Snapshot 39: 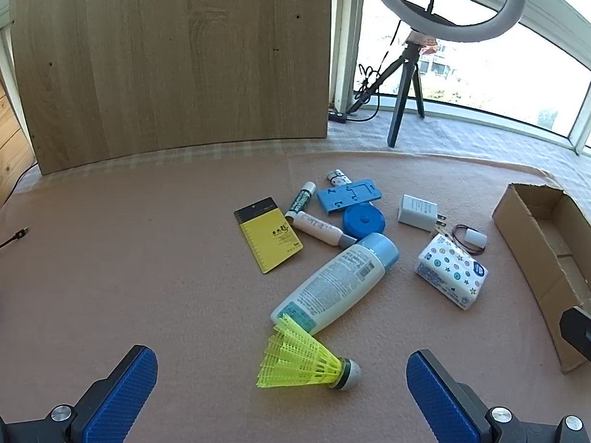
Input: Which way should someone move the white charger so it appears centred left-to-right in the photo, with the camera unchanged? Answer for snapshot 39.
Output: Left.
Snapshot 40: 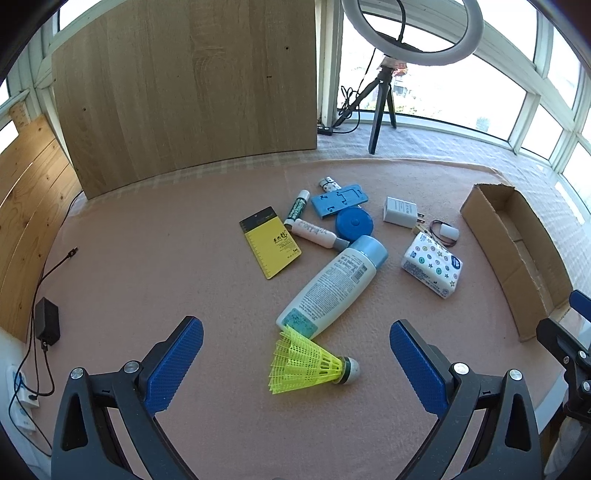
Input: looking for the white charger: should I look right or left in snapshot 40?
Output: Right.
